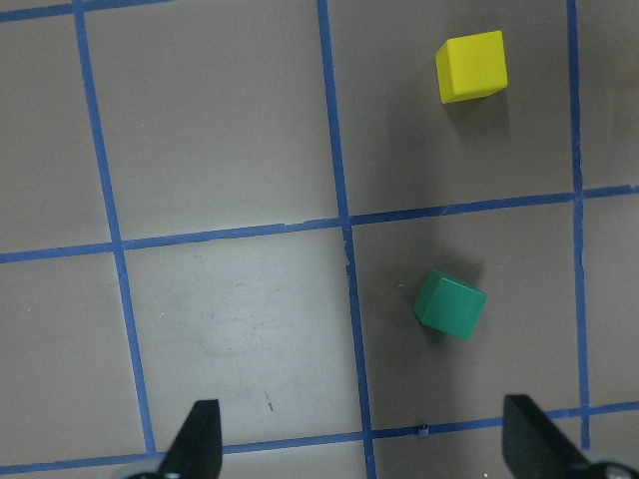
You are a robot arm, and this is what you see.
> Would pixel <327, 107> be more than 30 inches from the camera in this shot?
No
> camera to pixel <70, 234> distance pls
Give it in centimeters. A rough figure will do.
48 centimeters from the camera.
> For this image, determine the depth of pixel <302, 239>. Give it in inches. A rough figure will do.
That's 19 inches.
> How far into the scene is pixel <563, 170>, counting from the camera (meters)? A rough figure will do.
0.47 meters, roughly.
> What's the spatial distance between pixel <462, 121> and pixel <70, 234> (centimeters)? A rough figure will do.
Close to 42 centimeters.
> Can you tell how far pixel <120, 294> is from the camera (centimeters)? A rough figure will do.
Maybe 49 centimeters.
